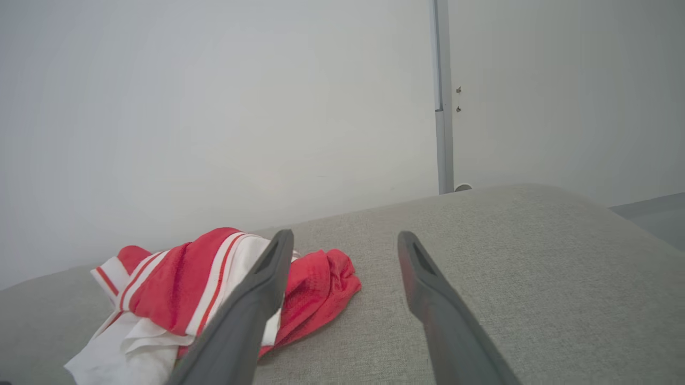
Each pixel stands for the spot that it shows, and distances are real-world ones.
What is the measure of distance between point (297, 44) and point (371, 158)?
241mm

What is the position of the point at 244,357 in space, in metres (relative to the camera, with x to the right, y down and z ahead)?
(-0.023, 0.041, 0.064)

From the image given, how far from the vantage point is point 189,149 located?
497 millimetres

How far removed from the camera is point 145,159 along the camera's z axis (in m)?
0.50

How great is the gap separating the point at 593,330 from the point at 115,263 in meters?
0.37

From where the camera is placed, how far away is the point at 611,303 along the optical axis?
0.20m

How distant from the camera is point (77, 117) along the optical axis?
1.524 feet

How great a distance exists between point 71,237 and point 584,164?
119.0 centimetres

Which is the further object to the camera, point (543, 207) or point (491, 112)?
point (491, 112)

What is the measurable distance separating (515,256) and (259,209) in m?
0.45

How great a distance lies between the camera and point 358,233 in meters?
0.34

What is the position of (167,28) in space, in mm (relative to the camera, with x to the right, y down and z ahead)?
(-287, -270, 425)

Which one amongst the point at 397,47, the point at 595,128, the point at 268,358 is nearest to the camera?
the point at 268,358

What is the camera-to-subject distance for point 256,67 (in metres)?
0.45

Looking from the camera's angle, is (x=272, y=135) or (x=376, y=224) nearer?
(x=376, y=224)

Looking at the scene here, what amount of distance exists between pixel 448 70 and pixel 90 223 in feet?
2.63

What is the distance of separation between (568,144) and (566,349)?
0.60 m

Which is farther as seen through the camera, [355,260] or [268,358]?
[355,260]

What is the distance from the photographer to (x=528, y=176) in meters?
0.61

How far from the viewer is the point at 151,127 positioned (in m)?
0.48

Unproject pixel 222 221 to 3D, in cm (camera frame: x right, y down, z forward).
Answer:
(-24.8, 6.3, 55.5)

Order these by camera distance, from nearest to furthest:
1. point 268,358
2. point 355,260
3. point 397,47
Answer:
1. point 268,358
2. point 355,260
3. point 397,47

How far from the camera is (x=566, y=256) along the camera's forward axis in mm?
244
